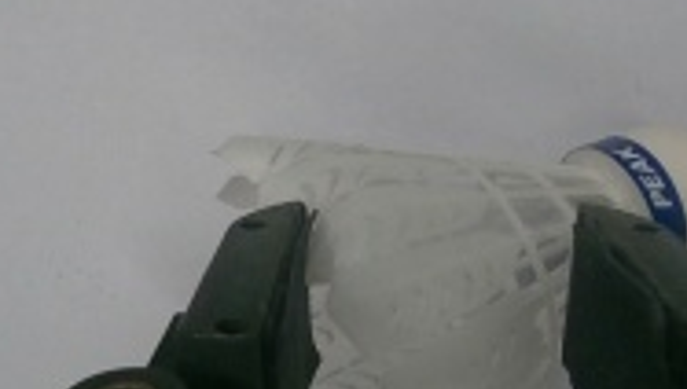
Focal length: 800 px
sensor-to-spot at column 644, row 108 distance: 152 mm
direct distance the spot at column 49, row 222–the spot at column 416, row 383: 96 mm
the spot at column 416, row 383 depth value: 110 mm
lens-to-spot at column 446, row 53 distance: 165 mm
